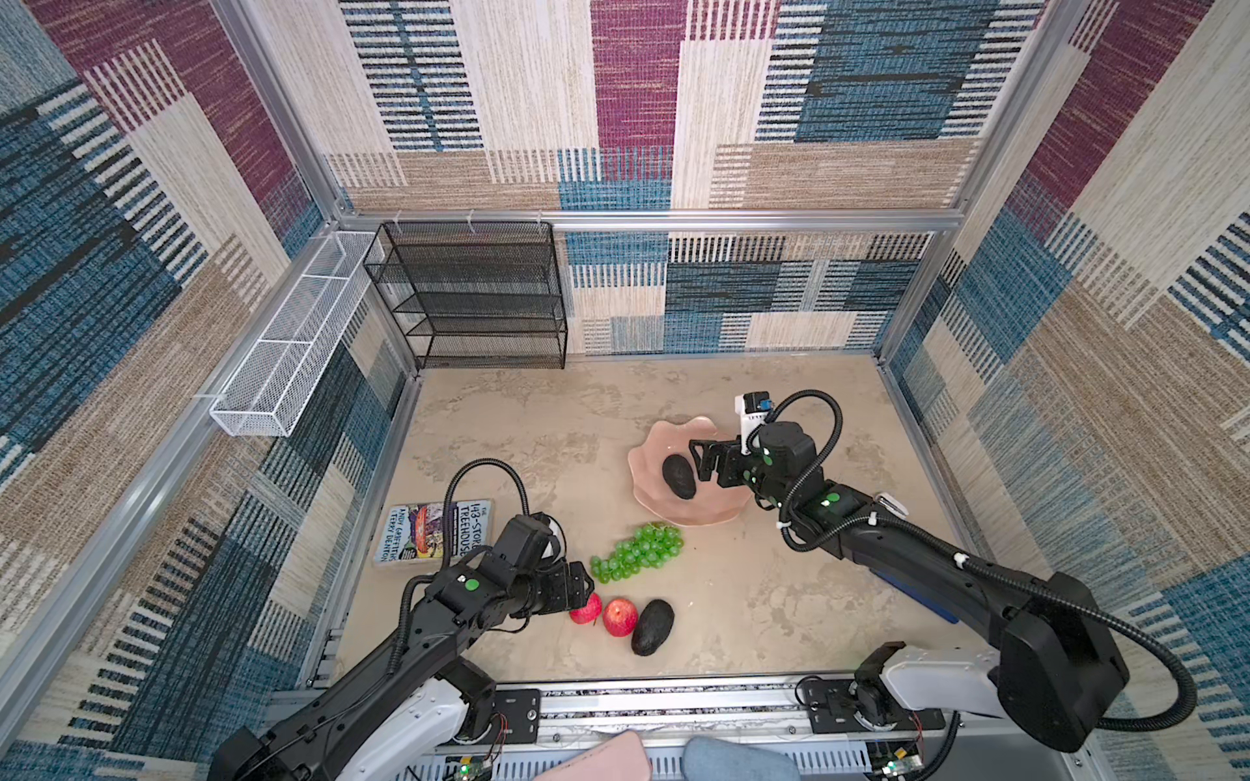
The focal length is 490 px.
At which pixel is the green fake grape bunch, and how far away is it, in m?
(650, 546), 0.863 m
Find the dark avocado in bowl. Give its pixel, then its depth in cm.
(678, 472), 94.8 cm
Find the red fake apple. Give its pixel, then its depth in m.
(620, 616), 0.795 m
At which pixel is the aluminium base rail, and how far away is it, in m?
(833, 714), 0.744 m
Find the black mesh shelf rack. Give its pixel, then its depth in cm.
(461, 299), 113.8 cm
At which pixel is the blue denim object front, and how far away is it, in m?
(705, 753), 0.694 m
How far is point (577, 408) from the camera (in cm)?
114.4
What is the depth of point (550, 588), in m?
0.713
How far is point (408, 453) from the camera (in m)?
1.077
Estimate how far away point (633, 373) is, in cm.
120.1
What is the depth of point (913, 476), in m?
1.024
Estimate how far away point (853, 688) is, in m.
0.759
